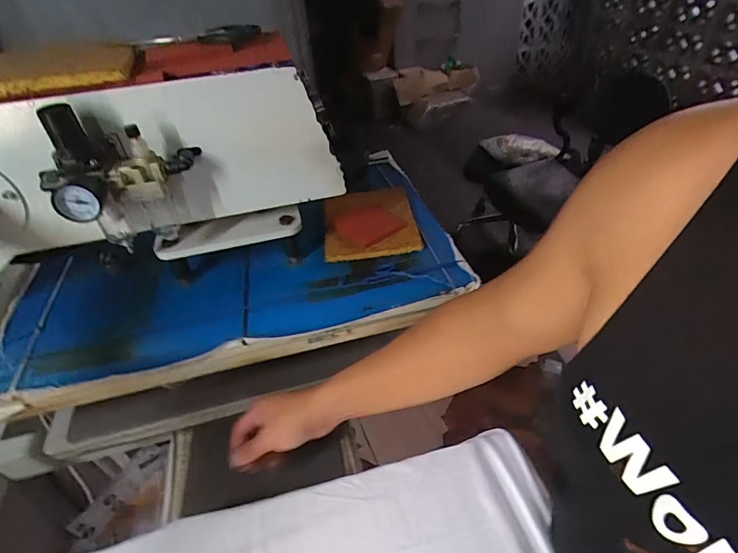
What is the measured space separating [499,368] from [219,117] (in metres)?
0.415

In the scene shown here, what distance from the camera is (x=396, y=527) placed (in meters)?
0.432

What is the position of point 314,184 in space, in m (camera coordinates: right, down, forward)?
(-0.069, -0.116, 0.520)

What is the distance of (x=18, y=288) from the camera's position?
581 millimetres

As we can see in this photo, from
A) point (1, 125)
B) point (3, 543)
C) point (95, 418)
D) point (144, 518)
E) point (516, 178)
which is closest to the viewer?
point (1, 125)

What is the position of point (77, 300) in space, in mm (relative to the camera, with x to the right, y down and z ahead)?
(-399, 33, 567)

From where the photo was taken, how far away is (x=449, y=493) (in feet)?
1.471

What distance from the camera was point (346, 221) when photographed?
0.640m

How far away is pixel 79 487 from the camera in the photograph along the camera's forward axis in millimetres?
946

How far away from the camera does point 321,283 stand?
1.810 feet

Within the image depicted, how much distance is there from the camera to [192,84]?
1.377 feet

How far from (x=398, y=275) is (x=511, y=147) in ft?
5.461

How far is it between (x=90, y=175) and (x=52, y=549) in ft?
2.997

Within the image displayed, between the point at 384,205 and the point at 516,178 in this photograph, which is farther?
the point at 516,178

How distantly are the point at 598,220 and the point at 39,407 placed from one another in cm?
59.8

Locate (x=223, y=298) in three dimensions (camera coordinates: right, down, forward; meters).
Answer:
(-0.185, 0.029, 0.526)

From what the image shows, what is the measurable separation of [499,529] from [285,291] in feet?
1.178

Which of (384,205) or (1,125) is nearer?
(1,125)

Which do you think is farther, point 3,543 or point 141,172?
point 3,543

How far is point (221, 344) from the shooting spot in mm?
487

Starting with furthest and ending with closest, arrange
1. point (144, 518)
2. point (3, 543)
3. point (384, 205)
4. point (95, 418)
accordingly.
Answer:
point (144, 518)
point (3, 543)
point (384, 205)
point (95, 418)

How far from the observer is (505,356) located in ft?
1.389

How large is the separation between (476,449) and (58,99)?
56.8cm
